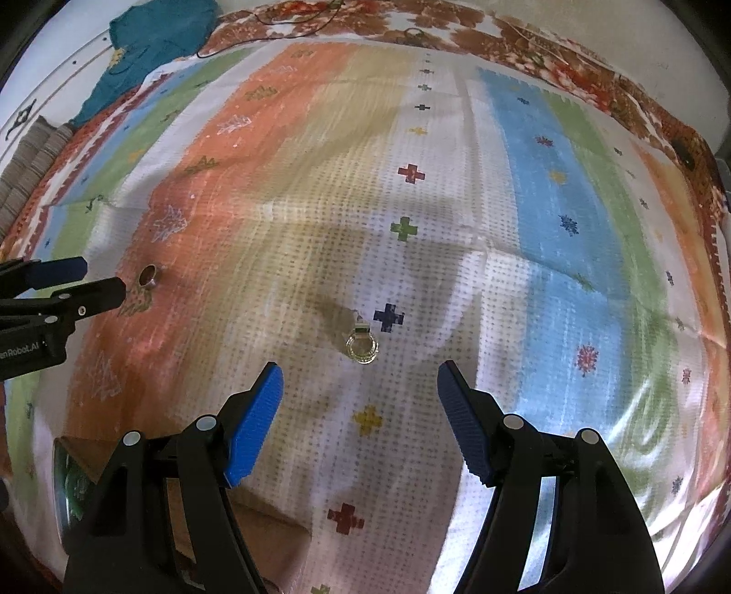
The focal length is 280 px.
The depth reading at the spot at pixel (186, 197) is 19 cm.
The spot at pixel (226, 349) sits 15 cm from the camera.
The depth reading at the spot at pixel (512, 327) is 15 cm.
